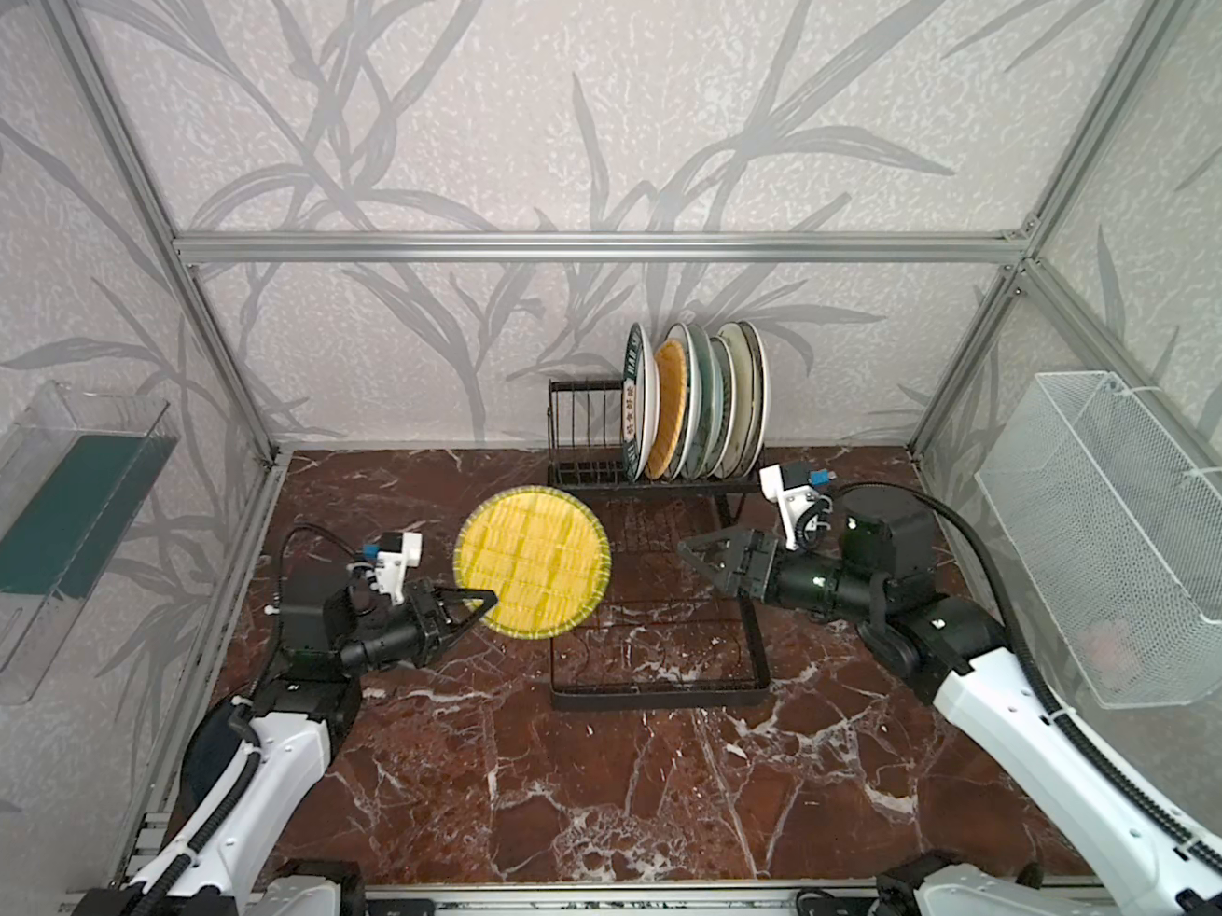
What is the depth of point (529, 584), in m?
0.793
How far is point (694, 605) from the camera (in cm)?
104.1
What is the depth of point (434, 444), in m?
1.276
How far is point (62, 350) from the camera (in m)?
0.802
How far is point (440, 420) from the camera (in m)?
1.254
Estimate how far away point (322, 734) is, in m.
0.589
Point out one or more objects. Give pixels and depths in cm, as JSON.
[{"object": "cream plate with plum blossoms", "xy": [752, 376], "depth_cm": 79.2}, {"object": "sunburst plate teal rim", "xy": [753, 340], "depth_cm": 81.1}, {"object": "sunburst plate near basket", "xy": [733, 330], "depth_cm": 84.8}]
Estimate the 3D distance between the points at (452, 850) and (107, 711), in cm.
47.2
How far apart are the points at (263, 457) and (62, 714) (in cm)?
57.7
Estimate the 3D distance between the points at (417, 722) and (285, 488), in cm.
51.0
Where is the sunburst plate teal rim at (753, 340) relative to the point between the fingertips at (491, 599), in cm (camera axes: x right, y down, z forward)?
30.6, -30.2, 3.2
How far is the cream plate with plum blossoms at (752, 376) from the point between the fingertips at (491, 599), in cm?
39.4
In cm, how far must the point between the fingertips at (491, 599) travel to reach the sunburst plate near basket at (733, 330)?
44.0
